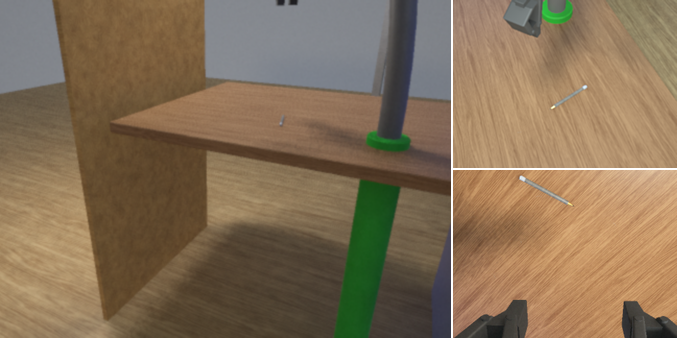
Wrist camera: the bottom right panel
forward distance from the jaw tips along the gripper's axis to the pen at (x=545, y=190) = 11 inches
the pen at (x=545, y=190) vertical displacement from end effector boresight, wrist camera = 1 inch up
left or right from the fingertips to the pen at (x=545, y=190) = left
